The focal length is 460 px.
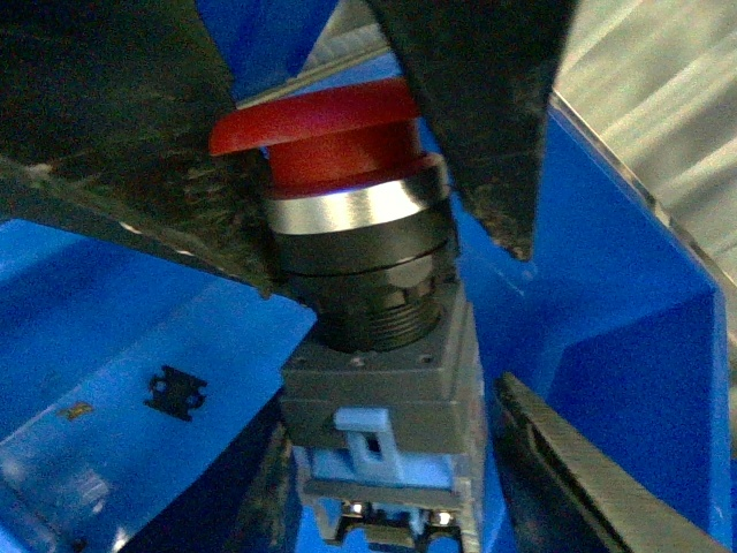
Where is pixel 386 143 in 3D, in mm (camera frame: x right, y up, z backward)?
(3, 20, -66)

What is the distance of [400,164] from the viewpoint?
2.67 inches

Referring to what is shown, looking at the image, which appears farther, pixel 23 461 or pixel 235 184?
pixel 23 461

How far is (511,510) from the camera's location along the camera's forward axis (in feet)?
0.293

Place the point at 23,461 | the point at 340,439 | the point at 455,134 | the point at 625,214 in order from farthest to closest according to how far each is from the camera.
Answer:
the point at 625,214, the point at 23,461, the point at 340,439, the point at 455,134

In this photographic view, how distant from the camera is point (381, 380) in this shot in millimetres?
67

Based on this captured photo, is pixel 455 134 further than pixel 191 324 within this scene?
No

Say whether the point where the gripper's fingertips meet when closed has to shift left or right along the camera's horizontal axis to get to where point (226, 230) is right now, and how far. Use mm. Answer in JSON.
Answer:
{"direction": "left", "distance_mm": 33}

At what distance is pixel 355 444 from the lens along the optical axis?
7.3cm

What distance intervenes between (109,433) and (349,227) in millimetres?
272

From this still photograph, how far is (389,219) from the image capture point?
6.5 cm

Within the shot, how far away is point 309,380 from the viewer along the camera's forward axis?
0.072 metres

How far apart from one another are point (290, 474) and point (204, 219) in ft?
0.150

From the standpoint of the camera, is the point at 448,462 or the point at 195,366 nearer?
the point at 448,462

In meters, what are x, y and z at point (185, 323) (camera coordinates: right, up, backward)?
(-0.131, -0.029, -0.329)

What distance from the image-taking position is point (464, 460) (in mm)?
71

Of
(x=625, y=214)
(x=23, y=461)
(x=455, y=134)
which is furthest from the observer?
(x=625, y=214)

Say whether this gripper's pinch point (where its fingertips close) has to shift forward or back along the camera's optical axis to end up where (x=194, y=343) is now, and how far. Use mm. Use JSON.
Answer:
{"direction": "forward", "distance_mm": 224}

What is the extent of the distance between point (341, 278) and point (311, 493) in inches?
1.56

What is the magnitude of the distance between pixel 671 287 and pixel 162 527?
0.546 metres

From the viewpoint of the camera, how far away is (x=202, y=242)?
0.076 m

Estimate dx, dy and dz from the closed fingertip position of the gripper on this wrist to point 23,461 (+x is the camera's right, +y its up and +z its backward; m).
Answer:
(-0.192, -0.073, -0.142)

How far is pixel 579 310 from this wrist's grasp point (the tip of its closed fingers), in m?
0.501

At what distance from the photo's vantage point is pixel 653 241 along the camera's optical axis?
1.536 feet

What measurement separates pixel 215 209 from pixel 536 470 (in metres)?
0.071

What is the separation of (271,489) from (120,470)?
0.246 m

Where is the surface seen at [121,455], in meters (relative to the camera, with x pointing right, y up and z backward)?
(-0.145, -0.102, -0.267)
